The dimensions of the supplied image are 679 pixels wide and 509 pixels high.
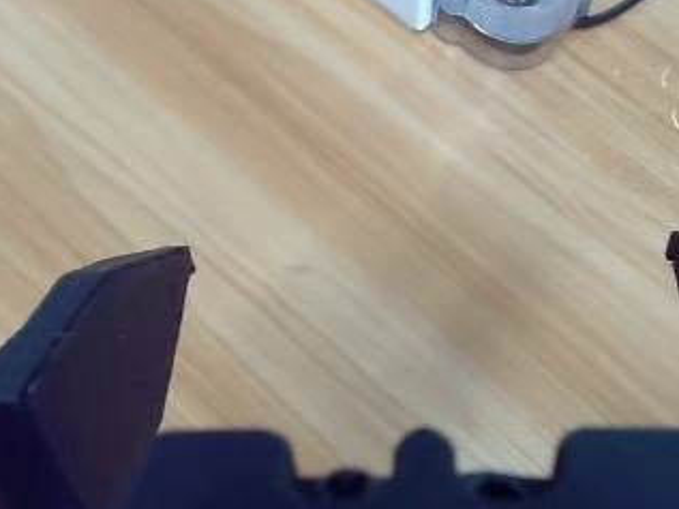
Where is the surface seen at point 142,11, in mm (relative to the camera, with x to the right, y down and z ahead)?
(-114, -142, 398)

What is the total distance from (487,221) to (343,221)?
0.078m

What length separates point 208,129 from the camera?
370 millimetres

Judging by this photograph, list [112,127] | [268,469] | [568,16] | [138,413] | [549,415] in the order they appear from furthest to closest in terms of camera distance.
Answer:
[112,127], [568,16], [549,415], [138,413], [268,469]

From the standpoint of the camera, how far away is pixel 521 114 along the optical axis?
359mm

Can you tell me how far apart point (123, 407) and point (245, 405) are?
231 mm

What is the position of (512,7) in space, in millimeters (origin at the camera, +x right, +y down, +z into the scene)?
(90, -128, 326)

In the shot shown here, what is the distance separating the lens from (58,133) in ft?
1.234

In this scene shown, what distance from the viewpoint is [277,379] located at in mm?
324

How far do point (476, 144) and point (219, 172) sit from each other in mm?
143

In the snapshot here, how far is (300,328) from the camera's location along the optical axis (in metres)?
0.331

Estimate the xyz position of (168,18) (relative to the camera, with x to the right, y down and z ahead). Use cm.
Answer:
(-9.9, -13.8, 39.5)

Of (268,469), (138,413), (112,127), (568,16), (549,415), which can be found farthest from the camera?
(112,127)

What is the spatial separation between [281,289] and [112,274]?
240mm

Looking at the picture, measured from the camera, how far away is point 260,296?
338mm

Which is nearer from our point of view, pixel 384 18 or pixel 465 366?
pixel 465 366

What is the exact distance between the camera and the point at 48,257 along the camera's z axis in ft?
1.160

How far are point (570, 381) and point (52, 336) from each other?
278mm

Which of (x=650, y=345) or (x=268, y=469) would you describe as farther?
(x=650, y=345)

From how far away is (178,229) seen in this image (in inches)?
13.90

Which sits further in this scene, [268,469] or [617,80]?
[617,80]

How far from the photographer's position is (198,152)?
366 millimetres

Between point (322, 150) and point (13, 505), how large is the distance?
0.297 m
